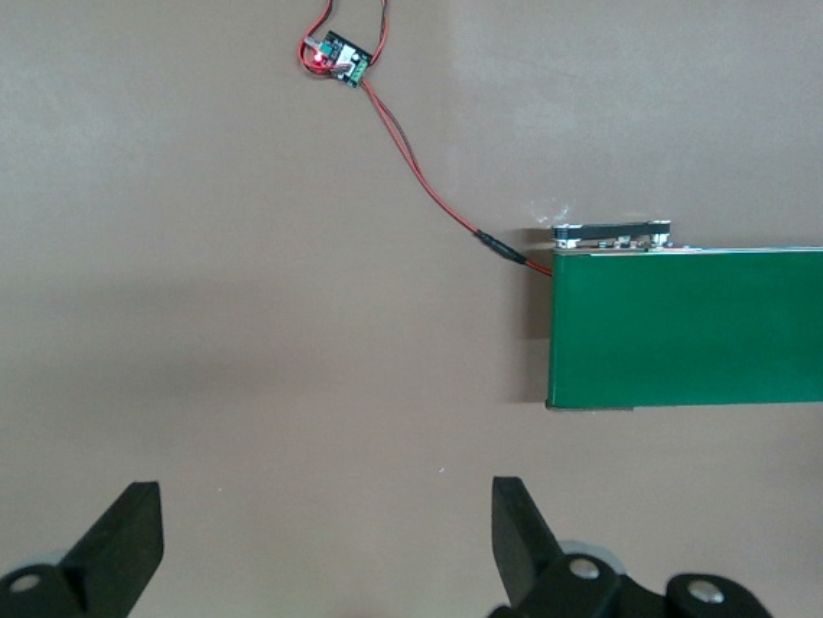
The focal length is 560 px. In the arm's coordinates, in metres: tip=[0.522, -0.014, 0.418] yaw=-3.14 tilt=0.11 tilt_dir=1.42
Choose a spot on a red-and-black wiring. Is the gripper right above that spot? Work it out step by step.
Red-and-black wiring: at (425, 185)
Going straight down, the gripper lands at: (362, 262)
Offset right in the picture ≈ 0.065 m
Offset up in the picture ≈ 0.078 m
Picture right, in the arm's axes = (cos(yaw), sin(yaw)) = (cos(-3.14), sin(-3.14)) = (-1.000, -0.002)
Picture up, in the arm's axes = (-sin(yaw), cos(yaw)) = (0.002, -1.000)
Move = offset right × picture right + offset up × picture up = 0.065 × (-1.000, -0.002) + 0.078 × (0.002, -1.000) = (-0.065, -0.078) m
New position = tip + move = (0.522, -0.014) + (-0.065, -0.078) = (0.457, -0.092) m
Length of the move = √((-0.065)² + (-0.078)²) = 0.102 m
Lined up (within 0.02 m)? 0.102 ≥ 0.02, so no
